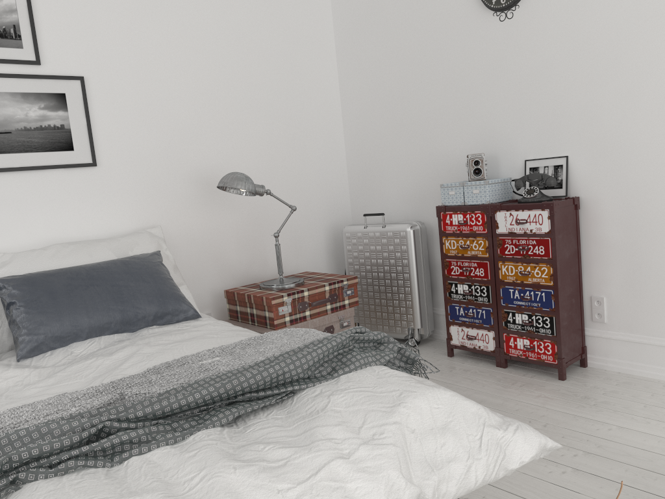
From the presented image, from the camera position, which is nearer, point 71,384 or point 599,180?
point 71,384

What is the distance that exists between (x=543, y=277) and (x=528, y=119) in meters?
0.90

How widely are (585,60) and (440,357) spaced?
1.85 metres

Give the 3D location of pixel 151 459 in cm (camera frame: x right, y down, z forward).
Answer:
(-44, 52, 142)

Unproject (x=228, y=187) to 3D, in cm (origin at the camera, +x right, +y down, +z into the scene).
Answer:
(-60, -36, 335)

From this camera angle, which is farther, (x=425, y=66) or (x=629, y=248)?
(x=425, y=66)

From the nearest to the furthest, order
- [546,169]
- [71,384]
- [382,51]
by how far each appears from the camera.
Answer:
1. [71,384]
2. [546,169]
3. [382,51]

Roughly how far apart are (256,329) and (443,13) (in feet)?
7.28

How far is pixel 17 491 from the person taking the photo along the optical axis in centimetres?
130

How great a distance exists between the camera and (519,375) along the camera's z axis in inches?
123

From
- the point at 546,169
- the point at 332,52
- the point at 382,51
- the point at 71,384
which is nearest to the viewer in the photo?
the point at 71,384

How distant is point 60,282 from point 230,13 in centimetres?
210

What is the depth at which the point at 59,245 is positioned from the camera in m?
2.87

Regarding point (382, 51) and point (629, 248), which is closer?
point (629, 248)

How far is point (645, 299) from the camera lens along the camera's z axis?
2.90m

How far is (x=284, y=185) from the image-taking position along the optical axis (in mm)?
4039

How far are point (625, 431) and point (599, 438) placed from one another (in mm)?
134

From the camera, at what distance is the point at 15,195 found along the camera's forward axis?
2948 mm

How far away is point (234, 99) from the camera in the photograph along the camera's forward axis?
376 cm

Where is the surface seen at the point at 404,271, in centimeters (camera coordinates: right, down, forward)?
(47, 14, 377)

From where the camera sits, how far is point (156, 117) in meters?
3.42

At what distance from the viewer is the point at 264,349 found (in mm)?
2074

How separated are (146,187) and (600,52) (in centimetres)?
257
